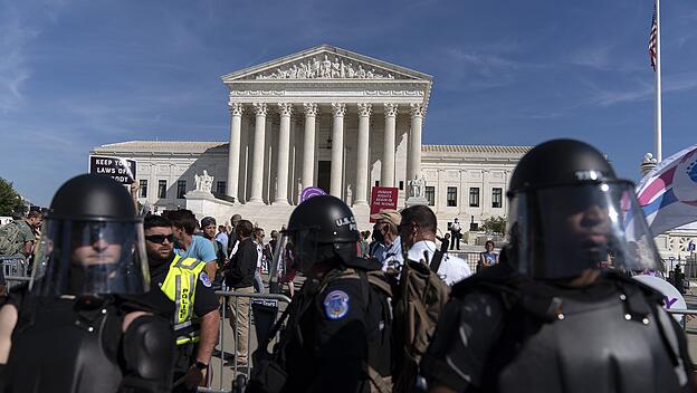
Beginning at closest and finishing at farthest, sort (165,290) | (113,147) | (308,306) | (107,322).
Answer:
1. (107,322)
2. (308,306)
3. (165,290)
4. (113,147)

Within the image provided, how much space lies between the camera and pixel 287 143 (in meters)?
45.4

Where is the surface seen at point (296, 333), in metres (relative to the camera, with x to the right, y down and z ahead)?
(-0.24, 0.62, 2.41)

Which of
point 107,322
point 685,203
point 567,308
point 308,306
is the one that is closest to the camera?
point 567,308

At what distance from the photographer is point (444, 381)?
5.28 ft

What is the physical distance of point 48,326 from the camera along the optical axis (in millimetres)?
1928

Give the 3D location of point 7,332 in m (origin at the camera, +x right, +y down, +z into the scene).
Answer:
(-1.30, 0.52, 2.02)

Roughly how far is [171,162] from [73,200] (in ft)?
177

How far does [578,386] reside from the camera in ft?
5.08

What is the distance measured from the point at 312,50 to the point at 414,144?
480 inches

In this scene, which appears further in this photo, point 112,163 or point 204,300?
point 112,163

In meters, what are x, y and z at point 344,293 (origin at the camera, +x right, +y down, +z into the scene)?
(-0.02, 0.43, 2.34)

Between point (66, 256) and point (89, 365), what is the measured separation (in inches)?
17.2

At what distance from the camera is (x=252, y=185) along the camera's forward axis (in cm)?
4531

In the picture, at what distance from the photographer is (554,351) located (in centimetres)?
156

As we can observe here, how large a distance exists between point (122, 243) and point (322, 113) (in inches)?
1847

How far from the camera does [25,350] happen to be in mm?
1898

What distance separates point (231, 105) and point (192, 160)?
9.63 m

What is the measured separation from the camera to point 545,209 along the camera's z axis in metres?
1.71

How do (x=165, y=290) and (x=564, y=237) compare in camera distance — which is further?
(x=165, y=290)

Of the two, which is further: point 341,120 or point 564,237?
point 341,120

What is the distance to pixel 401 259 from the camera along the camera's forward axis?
513 centimetres

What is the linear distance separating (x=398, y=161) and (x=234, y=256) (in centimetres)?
4240
